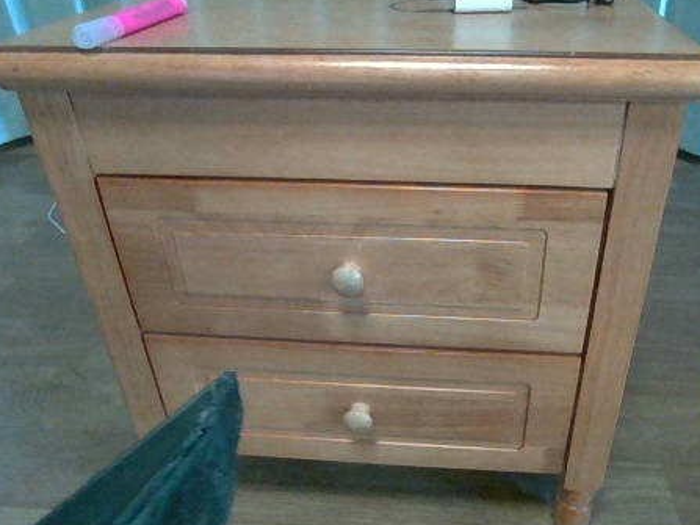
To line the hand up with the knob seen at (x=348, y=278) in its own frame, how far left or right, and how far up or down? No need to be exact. You'd move 6 centimeters to the left and 18 centimeters down.
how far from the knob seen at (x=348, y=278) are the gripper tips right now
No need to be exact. That's about 37 centimeters.
